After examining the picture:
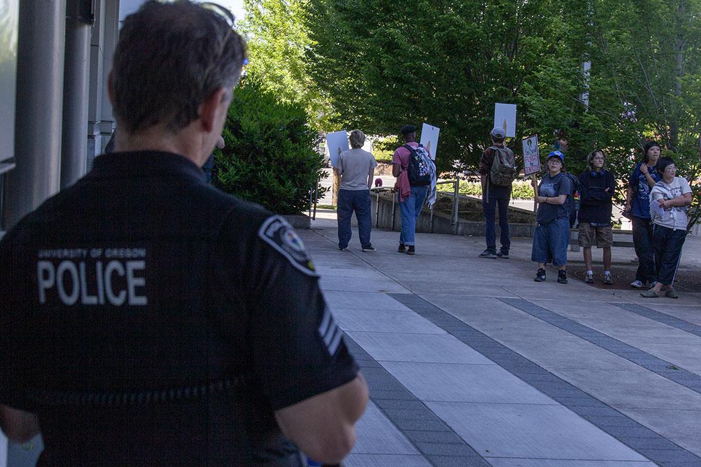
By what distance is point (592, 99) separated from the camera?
43.4 ft

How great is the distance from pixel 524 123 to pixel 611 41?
5817mm

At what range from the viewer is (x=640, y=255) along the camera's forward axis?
461 inches

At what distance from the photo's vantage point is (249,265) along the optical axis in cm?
143

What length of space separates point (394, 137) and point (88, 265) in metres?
21.2

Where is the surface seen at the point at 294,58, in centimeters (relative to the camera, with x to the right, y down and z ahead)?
(-211, -656, 3335)

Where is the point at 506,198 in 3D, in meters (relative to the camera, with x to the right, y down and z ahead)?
(2.43, -0.55, 13.96)

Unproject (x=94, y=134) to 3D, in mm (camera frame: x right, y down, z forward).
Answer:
(-2671, -1031, 9284)

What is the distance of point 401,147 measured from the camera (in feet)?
44.8

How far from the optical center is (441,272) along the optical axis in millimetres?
11775

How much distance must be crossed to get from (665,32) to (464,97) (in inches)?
256

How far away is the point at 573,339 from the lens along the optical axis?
799cm

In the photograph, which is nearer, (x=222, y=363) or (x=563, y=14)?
(x=222, y=363)

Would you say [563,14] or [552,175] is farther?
[563,14]

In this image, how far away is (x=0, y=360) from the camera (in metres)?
1.63

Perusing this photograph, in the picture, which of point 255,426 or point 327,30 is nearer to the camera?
point 255,426

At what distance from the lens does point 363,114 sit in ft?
71.7

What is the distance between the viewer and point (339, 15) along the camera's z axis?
22.6m

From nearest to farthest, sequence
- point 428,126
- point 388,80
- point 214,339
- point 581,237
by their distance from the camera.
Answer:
point 214,339 → point 581,237 → point 428,126 → point 388,80

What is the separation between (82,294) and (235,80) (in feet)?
1.53

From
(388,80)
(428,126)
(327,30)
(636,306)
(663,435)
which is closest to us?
(663,435)

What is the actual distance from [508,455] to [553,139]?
32.7 ft

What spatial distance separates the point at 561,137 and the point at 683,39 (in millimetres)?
2211
